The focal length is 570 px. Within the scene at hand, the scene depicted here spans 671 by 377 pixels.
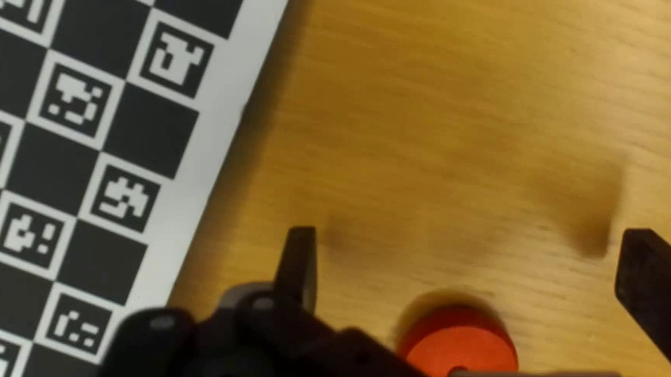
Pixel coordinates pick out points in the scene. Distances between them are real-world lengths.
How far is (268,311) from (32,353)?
9.5 centimetres

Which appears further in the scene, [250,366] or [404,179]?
[404,179]

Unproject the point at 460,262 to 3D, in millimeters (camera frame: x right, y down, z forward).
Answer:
(38, 23, 173)

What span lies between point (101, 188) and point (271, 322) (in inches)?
2.87

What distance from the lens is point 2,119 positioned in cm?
15.0

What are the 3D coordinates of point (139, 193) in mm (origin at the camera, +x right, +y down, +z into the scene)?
(-53, 1, 156)

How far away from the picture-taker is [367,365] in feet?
0.30

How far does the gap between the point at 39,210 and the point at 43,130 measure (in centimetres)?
2.2

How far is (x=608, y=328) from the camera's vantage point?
7.04 inches

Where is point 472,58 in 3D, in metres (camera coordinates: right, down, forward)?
(0.037, -0.035, 0.151)

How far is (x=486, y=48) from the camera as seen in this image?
0.15 metres

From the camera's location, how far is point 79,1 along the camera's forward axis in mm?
142

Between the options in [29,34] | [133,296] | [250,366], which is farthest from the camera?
[133,296]

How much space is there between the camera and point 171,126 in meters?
0.15

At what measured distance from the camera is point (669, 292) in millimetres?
131

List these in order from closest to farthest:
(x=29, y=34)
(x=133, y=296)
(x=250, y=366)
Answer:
(x=250, y=366) < (x=29, y=34) < (x=133, y=296)

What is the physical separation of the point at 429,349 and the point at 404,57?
0.09 metres

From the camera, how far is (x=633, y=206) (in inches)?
6.44

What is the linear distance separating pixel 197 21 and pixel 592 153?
0.11 m

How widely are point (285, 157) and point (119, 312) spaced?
0.07 metres

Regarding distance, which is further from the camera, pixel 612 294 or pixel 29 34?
pixel 612 294

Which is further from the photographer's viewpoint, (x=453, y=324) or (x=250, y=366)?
(x=453, y=324)

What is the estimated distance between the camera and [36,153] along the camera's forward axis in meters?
0.15
